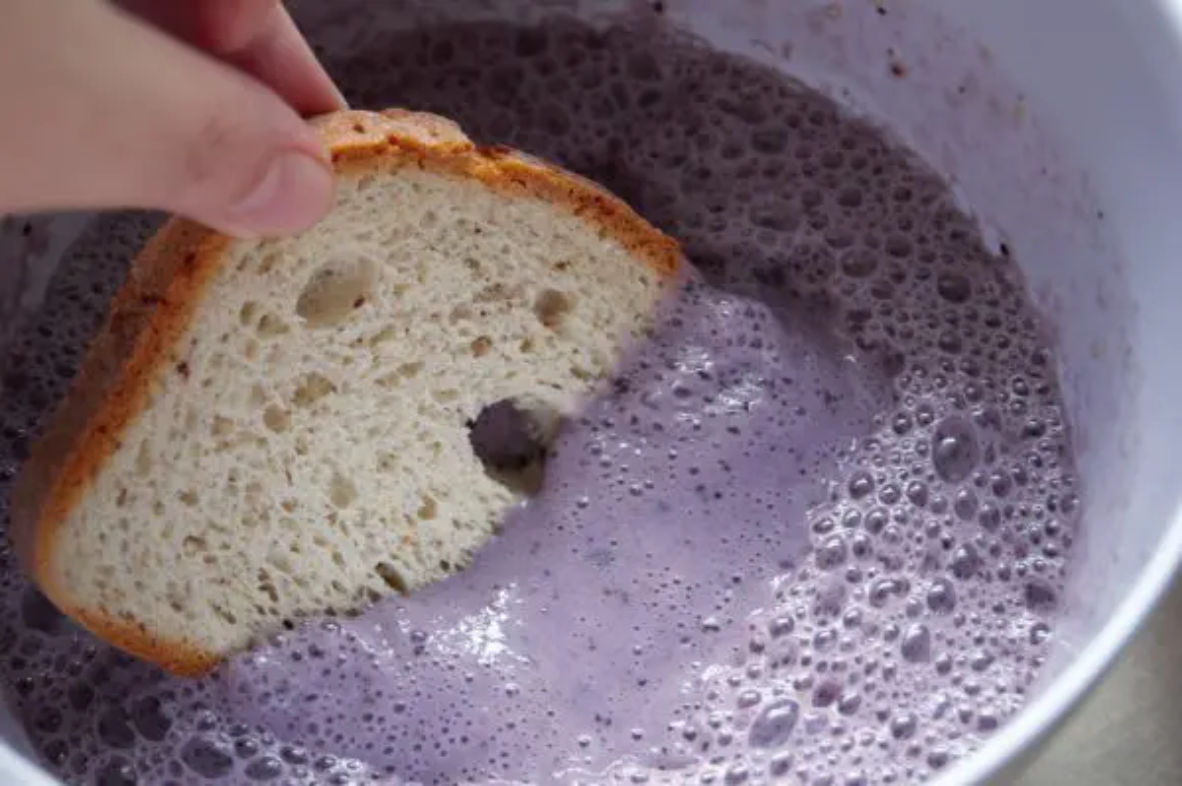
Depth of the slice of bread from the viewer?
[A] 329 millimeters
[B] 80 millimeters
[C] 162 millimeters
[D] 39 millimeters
A
